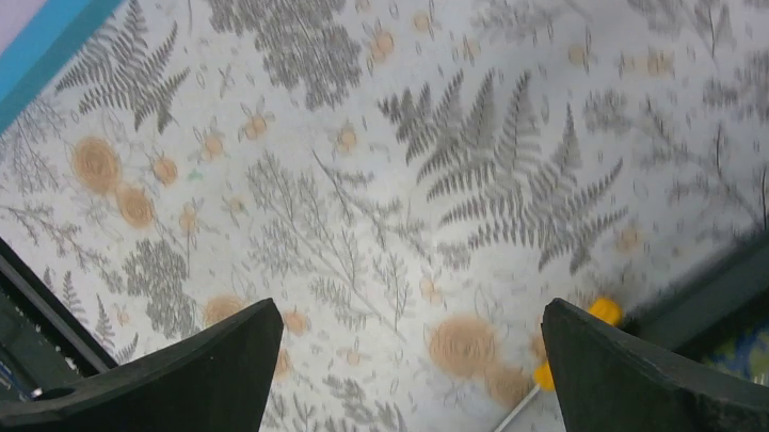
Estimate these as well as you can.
Operator: Relative to the gripper, how far over to the left or right is the screwdriver? (in m)
Robot: That's 0.114 m right.
Operator: Along the gripper's pointing direction, how far is the fingertip plane from the screwdriver? (in m)
Robot: 0.068 m more.
Operator: Could you estimate how far the floral cloth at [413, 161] is from the fingertips of the gripper? (in m)
Robot: My estimate: 0.152 m.
